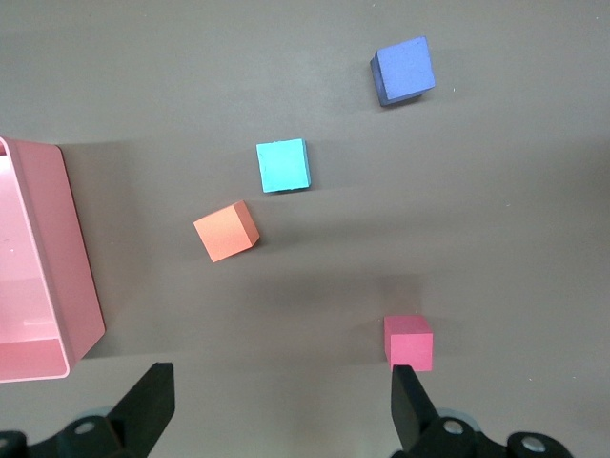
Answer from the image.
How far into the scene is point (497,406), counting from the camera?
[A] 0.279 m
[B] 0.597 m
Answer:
[B] 0.597 m
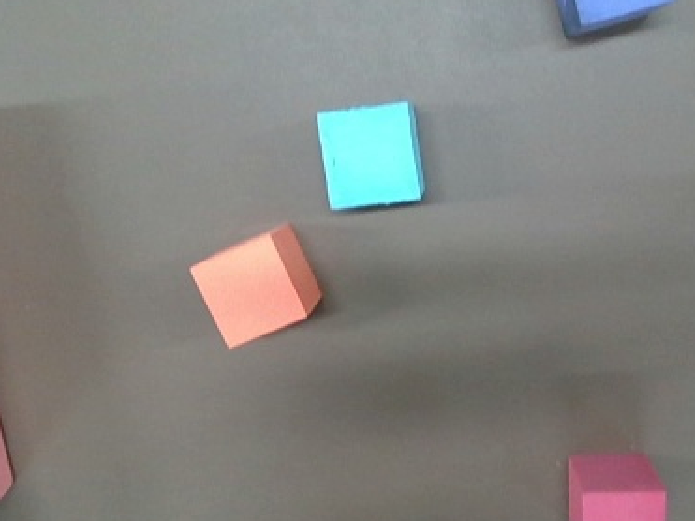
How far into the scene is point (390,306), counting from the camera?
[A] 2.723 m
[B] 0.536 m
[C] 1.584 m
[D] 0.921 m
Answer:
[B] 0.536 m
